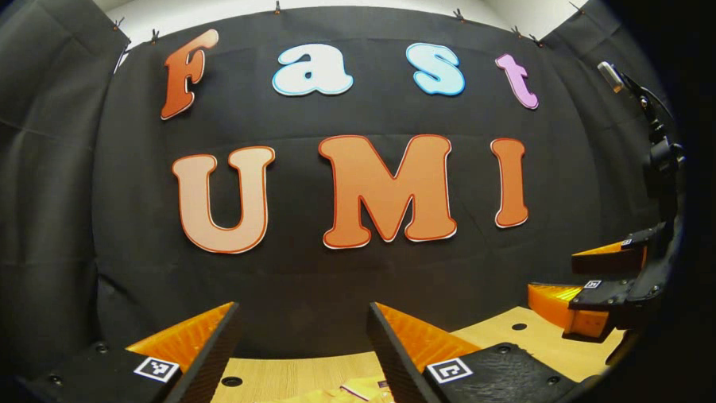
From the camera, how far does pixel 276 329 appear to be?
0.613m

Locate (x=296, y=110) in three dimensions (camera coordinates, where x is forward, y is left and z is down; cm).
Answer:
(63.9, 15.8, -28.2)

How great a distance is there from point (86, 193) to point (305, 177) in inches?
29.25

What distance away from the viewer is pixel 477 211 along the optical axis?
76.8 centimetres

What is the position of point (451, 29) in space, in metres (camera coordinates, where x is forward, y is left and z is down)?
(0.792, -0.455, -0.804)

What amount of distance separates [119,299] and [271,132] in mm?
782

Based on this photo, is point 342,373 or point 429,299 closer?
point 342,373

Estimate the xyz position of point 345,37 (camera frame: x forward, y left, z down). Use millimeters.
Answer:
(678, 8, -609)

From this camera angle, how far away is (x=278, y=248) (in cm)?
61.9

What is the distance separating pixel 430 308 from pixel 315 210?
1.670ft

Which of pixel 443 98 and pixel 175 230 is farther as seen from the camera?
pixel 443 98

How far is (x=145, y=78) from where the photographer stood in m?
0.572

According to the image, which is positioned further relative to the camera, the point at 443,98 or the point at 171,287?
the point at 443,98

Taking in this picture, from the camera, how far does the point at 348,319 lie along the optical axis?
2.181ft

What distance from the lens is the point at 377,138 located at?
2.227 ft

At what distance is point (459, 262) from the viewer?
0.750m

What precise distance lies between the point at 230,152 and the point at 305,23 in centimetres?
57.3

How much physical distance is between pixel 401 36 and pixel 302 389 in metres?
1.264

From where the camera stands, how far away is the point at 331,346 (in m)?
0.652

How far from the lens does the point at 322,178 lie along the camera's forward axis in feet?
2.128

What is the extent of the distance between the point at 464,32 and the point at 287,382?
5.097 feet
